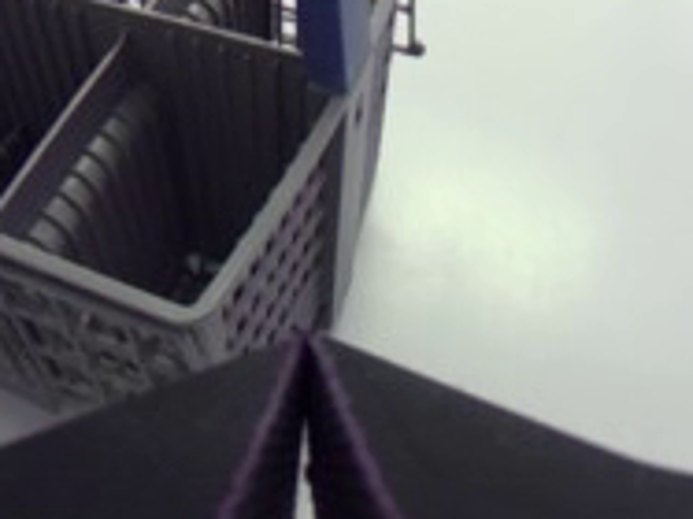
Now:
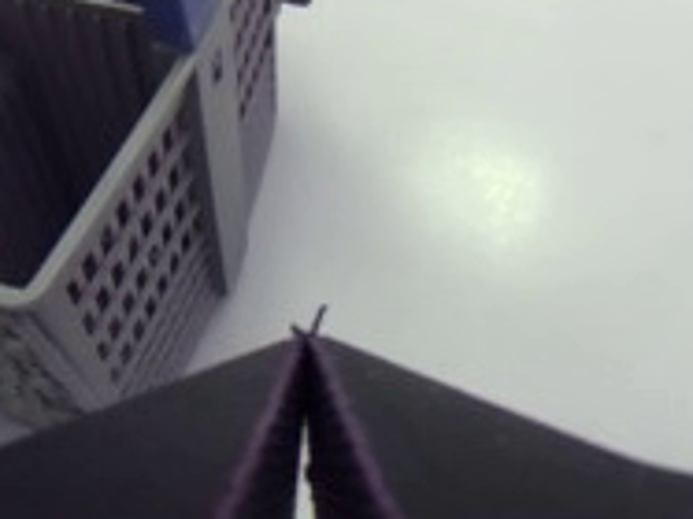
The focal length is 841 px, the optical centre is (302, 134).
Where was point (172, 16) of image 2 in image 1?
[333, 60]
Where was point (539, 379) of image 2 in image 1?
[615, 421]
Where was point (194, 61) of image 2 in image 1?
[347, 103]
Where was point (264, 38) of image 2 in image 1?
[381, 86]
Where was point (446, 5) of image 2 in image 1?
[534, 62]
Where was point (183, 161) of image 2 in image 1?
[318, 198]
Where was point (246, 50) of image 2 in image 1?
[374, 96]
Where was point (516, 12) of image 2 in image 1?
[600, 73]
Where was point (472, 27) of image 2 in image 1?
[558, 85]
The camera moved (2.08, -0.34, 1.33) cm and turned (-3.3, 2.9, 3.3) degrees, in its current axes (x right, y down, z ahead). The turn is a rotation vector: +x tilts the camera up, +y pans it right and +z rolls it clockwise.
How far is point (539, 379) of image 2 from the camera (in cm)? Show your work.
Same point in image 1: (615, 421)
Lens distortion: too large to triangulate
Depth: about 25.4 cm
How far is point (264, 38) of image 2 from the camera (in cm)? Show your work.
Same point in image 1: (381, 86)
Lens distortion: small
Corrected for the turn = (381, 86) rotated by (3.3, -2.9, -3.3) degrees = (334, 34)
Disparity in x = 334 - 264 = 70 px
Pixels from centre = 334 - 302 = 32 px
Depth = (focal length * move right - pixels from centre * move ahead) / disparity = (841 * 2.08 - 32 * 1.33) / 70 = (1749.28 - 42.56) / 70 = 1706.72 / 70 = 24.4 cm
